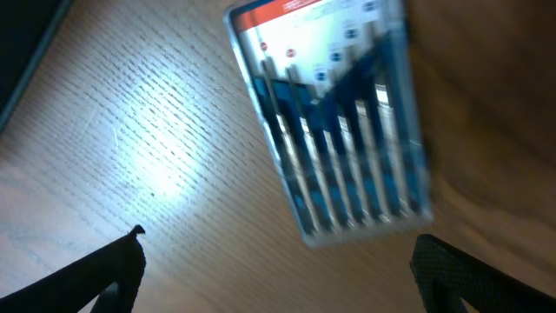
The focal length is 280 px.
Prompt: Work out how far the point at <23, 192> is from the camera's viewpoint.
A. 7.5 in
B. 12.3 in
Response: A. 7.5 in

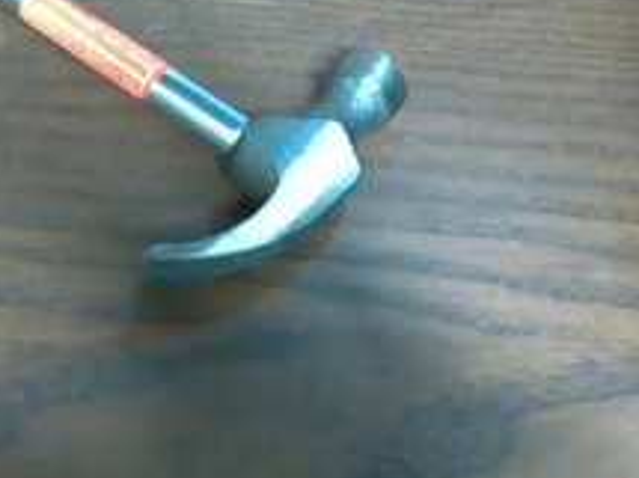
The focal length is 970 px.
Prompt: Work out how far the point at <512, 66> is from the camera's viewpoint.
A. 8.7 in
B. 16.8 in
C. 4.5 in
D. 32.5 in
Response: A. 8.7 in

